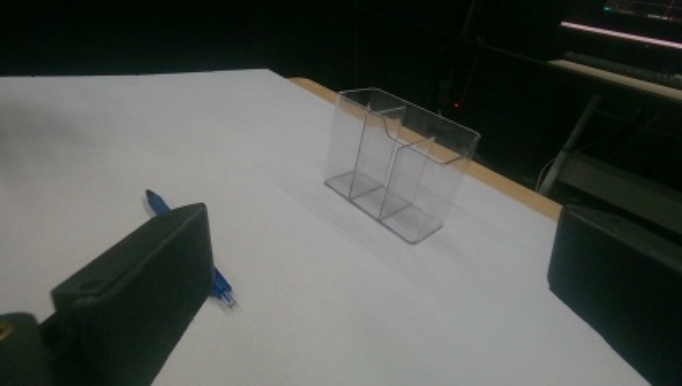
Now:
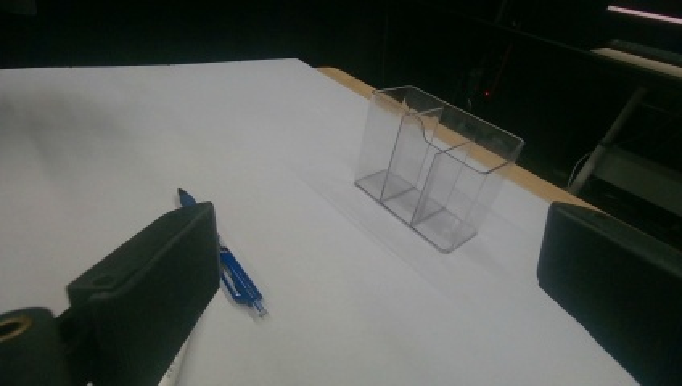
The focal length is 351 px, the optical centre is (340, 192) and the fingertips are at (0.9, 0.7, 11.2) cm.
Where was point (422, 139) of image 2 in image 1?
[386, 136]
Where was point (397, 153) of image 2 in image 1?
[363, 153]
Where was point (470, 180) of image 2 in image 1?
[431, 173]
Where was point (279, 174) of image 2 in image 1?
[249, 176]
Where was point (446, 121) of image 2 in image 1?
[409, 123]
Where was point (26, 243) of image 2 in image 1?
out of view
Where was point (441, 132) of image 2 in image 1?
[405, 132]
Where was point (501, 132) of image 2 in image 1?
[458, 127]
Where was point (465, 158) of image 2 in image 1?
[428, 155]
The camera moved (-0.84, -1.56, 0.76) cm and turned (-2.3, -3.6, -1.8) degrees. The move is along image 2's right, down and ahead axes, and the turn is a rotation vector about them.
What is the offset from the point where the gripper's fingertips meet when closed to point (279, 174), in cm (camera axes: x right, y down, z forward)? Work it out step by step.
In image 1: (249, 176)
Lens distortion: small
With the camera's turn undone = (249, 176) rotated by (2.3, 3.6, 1.8) degrees = (273, 160)
Parallax in y = 160 − 174 = -14 px
Pixels from centre = 160 − 192 = -32 px
Depth = (focal length × move down − pixels from centre × move ahead) ÷ parallax = (351 × (-1.56) − (-32) × 0.76) ÷ (-14) = (-547.56 − (-24.32)) ÷ (-14) = -523.24 ÷ (-14) = 37.4 cm
Right of the camera = (x − centre x) × depth ÷ focal length = (279 − 340) × 37.4 ÷ 351 = -6.5 cm
Down from the camera = (y − centre y) × depth ÷ focal length = (174 − 192) × 37.4 ÷ 351 = -1.9 cm
Offset = (right, down, depth) − fingertips = (-6.5, -1.9, 37.4) − (0.9, 0.7, 11.2) = (-7.4, -2.6, 26.2) cm
Is that point where the fingertips would close? no
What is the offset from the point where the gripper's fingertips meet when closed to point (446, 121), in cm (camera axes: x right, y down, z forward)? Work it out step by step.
In image 1: (409, 123)
Lens distortion: small
With the camera's turn undone = (409, 123) rotated by (2.3, 3.6, 1.8) degrees = (435, 110)
Parallax in x = 435 − 446 = -11 px
Pixels from centre = 435 − 340 = 95 px
Depth = (focal length × move right − pixels from centre × move ahead) ÷ parallax = (351 × (-0.84) − 95 × 0.76) ÷ (-11) = (-294.84 − 72.2) ÷ (-11) = -367.04 ÷ (-11) = 33.4 cm
Right of the camera = (x − centre x) × depth ÷ focal length = (446 − 340) × 33.4 ÷ 351 = 10.1 cm
Down from the camera = (y − centre y) × depth ÷ focal length = (121 − 192) × 33.4 ÷ 351 = -6.8 cm
Offset = (right, down, depth) − fingertips = (10.1, -6.8, 33.4) − (0.9, 0.7, 11.2) = (9.2, -7.5, 22.2) cm
Is that point where the fingertips would close? no
